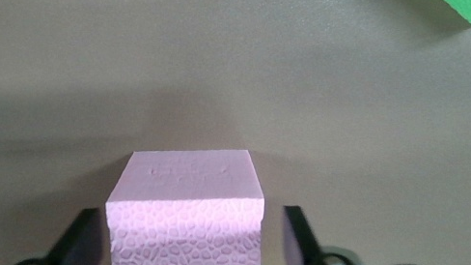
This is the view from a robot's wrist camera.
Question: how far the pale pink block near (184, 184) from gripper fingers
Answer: 2.6 cm

